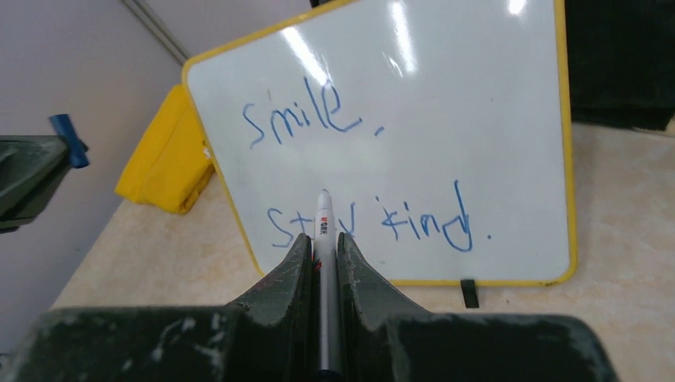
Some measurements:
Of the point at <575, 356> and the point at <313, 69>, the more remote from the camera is the point at <313, 69>.
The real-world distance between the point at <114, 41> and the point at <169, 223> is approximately 44.5 centimeters.
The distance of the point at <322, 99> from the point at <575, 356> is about 30.7 centimeters.
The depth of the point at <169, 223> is 63.2 centimeters.
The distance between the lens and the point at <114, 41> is 74.9 centimeters.
